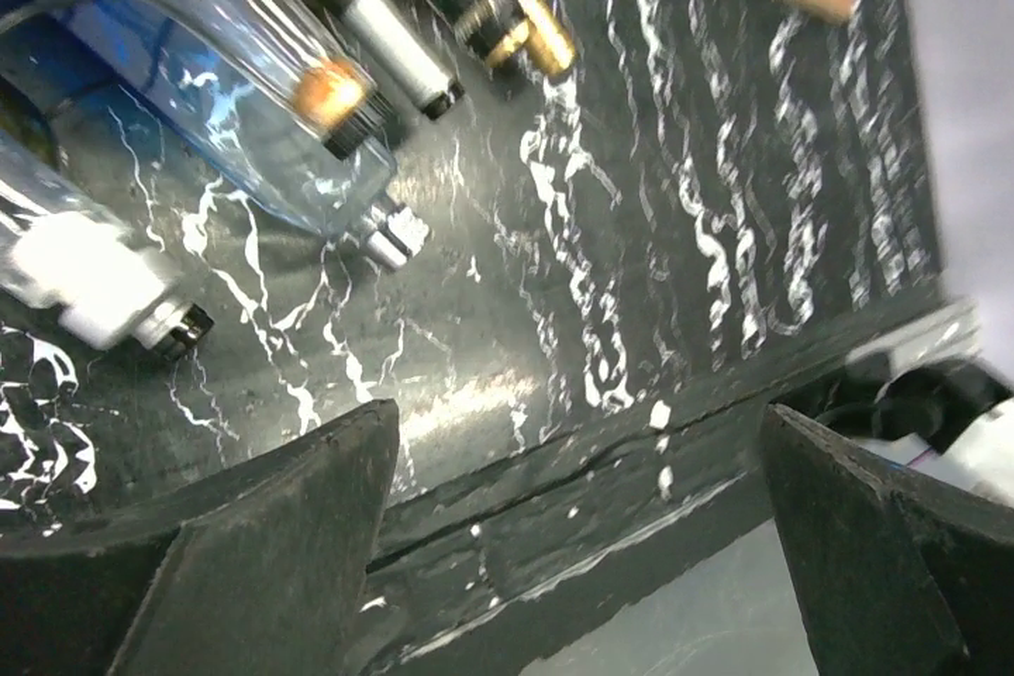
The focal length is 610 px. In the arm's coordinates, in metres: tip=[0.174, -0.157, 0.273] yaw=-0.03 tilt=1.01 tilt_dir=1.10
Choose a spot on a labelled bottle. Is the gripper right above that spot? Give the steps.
Labelled bottle: pixel (321, 190)
Spot straight below the gripper: (339, 371)
Error right in the picture ≈ -0.026 m
Error up in the picture ≈ 0.087 m
Picture right, in the arm's axes = (cos(yaw), sin(yaw)) = (cos(-0.03), sin(-0.03)) = (1.000, -0.030)
Picture up, in the arm's axes = (-sin(yaw), cos(yaw)) = (0.030, 1.000)
Move = error right * picture right + error up * picture up = -0.026 * (1.000, -0.030) + 0.087 * (0.030, 1.000) = (-0.023, 0.088) m
New position = tip + move = (0.174, -0.157) + (-0.023, 0.088) = (0.151, -0.069) m
Length of the move = sqrt((-0.023)^2 + 0.088^2) = 0.091 m
Lined up (within 0.02 m)? 0.091 >= 0.02, so no
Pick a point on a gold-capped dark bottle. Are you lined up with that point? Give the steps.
Gold-capped dark bottle: pixel (499, 27)
Spot straight below the gripper: (339, 371)
Error right in the picture ≈ 0.028 m
Error up in the picture ≈ 0.145 m
Picture right, in the arm's axes = (cos(yaw), sin(yaw)) = (cos(-0.03), sin(-0.03)) = (1.000, -0.030)
Picture up, in the arm's axes = (-sin(yaw), cos(yaw)) = (0.030, 1.000)
Move = error right * picture right + error up * picture up = 0.028 * (1.000, -0.030) + 0.145 * (0.030, 1.000) = (0.032, 0.144) m
New position = tip + move = (0.174, -0.157) + (0.032, 0.144) = (0.206, -0.013) m
Length of the move = sqrt(0.032^2 + 0.144^2) = 0.148 m
Lined up (within 0.02 m)? 0.148 >= 0.02, so no
